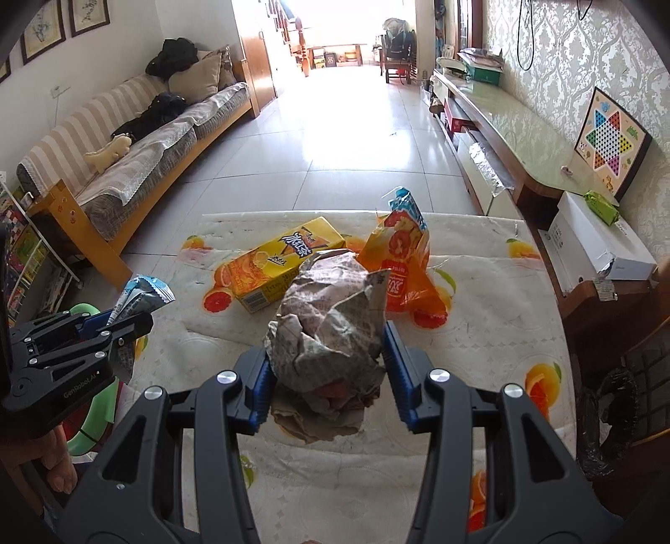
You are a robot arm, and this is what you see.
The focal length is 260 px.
* **the wrapper located at <138, 297> depth value:** 15.5 centimeters
* **the crumpled newspaper ball located at <327, 318> depth value:** 8.7 centimeters
* **the surface at <168, 112> depth value:** 120.6 centimeters
* **the surface at <242, 362> depth value:** 8.7 centimeters
* **the surface at <394, 104> depth value:** 190.1 centimeters
* **the surface at <179, 135> depth value:** 110.3 centimeters
* **distance the crumpled newspaper ball located at <327, 318> to the wrapper located at <138, 297>:** 16.2 centimeters
